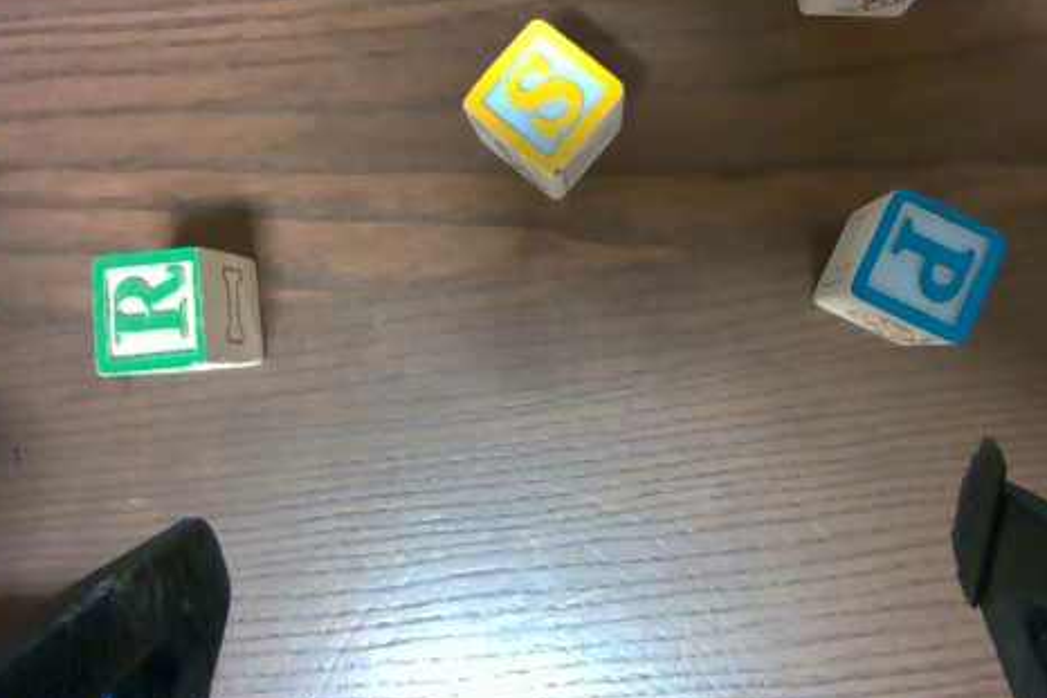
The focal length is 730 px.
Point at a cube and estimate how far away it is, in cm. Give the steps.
Location: (176, 297)
Endpoints: (171, 249), (181, 372)
Apparent span = √((181 − 171)² + (372 − 249)²) = 123 px
Physical span ≈ 3.1 cm
Distance = focal length × physical span ÷ apparent span = 730 × 3.1 ÷ 123 = 18.4 cm
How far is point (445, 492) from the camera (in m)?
0.204
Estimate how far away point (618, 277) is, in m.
0.207
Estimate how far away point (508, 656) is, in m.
0.200
